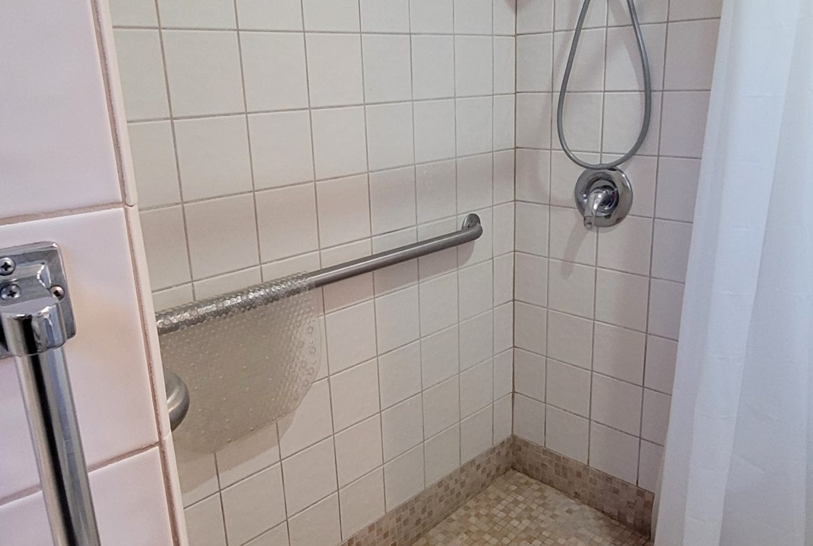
**Is the chrome metal pipe seen at <309, 280>'s width bigger than 0.04 feet?**
yep

**How far back from the lens is the bubble-textured plastic panel? A rough figure will do.**
approx. 6 feet

